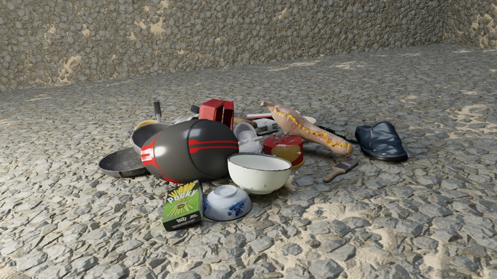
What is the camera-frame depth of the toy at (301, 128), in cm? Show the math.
Opposite edges: (261, 104), (351, 153)
Physical span parallel to the image plane ≈ 29.2 cm
Apparent span = √((351 − 261)² + (153 − 104)²) = 102 px
Focal length ≈ 360 px
Depth = focal length × physical span / apparent span = 360 × 29.2 / 102 = 103.1 cm
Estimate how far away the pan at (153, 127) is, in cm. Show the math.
Opposite edges: (158, 100), (138, 154)
Physical span parallel to the image plane ≈ 17.9 cm
Apparent span = √((158 − 138)² + (154 − 100)²) = 58 px
Depth = focal length × physical span / apparent span = 360 × 17.9 / 58 = 111.1 cm
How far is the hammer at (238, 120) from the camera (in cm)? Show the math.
Opposite edges: (190, 107), (256, 126)
Physical span parallel to the image plane ≈ 25.6 cm
Apparent span = √((256 − 190)² + (126 − 107)²) = 69 px
Depth = focal length × physical span / apparent span = 360 × 25.6 / 69 = 133.6 cm
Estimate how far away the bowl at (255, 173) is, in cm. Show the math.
Opposite edges: (227, 168), (290, 174)
Physical span parallel to the image plane ≈ 15.1 cm
Apparent span = √((290 − 227)² + (174 − 168)²) = 63 px
Depth = focal length × physical span / apparent span = 360 × 15.1 / 63 = 86.3 cm
